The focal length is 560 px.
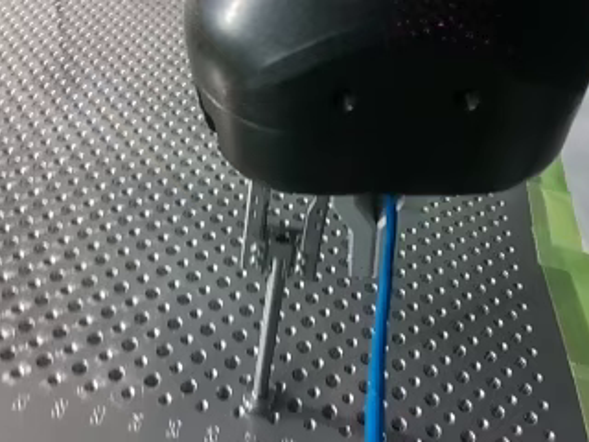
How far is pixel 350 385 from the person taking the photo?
0.325m

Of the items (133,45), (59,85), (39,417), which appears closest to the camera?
(39,417)

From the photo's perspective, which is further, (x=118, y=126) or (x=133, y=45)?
(x=133, y=45)

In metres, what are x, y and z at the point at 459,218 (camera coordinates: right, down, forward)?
(0.137, -0.002, 0.458)

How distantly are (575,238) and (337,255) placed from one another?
0.688ft

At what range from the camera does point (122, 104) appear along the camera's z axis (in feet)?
1.707

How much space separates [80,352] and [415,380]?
0.195 m

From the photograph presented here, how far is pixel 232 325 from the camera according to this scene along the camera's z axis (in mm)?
348

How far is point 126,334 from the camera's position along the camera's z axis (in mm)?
335

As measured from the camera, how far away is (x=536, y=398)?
0.332 m

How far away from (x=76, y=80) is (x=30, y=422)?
35.0 centimetres

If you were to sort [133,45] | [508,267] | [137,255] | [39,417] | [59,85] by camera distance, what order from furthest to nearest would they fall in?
1. [133,45]
2. [59,85]
3. [508,267]
4. [137,255]
5. [39,417]

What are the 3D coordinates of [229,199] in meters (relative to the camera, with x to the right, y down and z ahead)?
(-0.050, -0.016, 0.439)

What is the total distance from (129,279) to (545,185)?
0.377m

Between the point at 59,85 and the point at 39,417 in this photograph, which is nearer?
the point at 39,417

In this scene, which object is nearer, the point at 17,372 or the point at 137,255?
the point at 17,372

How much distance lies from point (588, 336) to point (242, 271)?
244 mm

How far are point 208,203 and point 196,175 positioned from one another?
36 mm

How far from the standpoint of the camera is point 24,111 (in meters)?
0.492

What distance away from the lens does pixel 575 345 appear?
36.8 centimetres

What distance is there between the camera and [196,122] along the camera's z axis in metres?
0.515

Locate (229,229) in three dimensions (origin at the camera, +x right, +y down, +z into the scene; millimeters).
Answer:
(-48, 6, 414)

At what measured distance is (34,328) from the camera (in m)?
0.331
